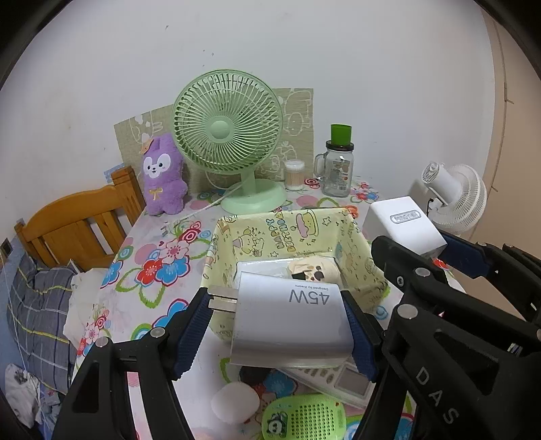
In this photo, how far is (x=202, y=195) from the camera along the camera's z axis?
594 mm

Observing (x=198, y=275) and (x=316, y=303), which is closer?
(x=316, y=303)

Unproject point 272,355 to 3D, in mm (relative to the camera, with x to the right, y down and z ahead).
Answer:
(0, 50, 78)

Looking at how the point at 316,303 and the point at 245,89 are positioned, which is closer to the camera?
the point at 316,303

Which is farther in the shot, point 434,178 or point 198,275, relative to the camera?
point 434,178

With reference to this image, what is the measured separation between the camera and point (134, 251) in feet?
1.354

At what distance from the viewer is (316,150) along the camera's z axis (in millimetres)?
598

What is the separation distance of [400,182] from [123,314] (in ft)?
3.139

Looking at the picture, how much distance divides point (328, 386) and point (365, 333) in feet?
0.521

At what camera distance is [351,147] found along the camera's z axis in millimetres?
456

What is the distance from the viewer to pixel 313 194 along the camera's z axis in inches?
21.78

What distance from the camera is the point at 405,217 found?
0.361 ft

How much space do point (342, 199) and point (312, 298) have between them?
0.472 m

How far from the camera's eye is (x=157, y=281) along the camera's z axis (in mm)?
339

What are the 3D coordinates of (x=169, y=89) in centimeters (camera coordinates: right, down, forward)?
(-28.4, -40.5, 41.3)

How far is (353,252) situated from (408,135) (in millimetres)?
641

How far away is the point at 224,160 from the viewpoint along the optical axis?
0.373 meters

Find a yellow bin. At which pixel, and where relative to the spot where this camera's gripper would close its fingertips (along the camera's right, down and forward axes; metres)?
(358,244), offset (0.112, -0.025, 0.123)
